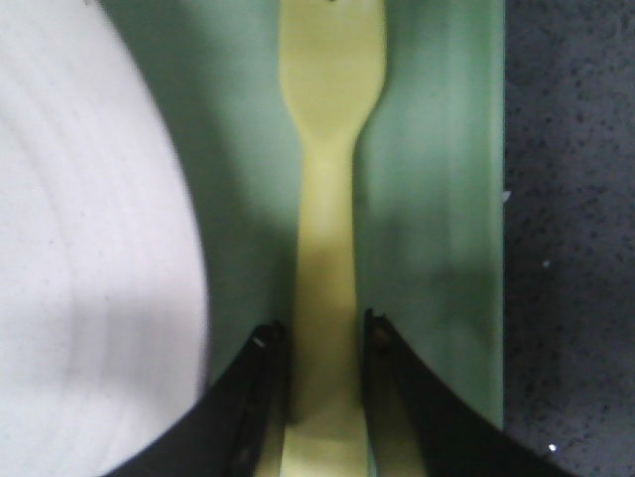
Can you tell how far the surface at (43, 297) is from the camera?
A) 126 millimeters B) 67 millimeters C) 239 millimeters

A

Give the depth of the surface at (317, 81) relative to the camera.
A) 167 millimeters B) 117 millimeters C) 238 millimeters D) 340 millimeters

B

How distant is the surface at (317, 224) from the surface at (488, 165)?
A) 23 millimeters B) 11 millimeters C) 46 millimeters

C

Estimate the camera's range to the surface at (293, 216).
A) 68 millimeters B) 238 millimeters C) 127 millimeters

C

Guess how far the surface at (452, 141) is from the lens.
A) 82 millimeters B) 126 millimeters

B

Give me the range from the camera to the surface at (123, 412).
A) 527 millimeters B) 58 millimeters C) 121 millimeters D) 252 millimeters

C

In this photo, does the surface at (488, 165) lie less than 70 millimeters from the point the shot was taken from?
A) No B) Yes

A

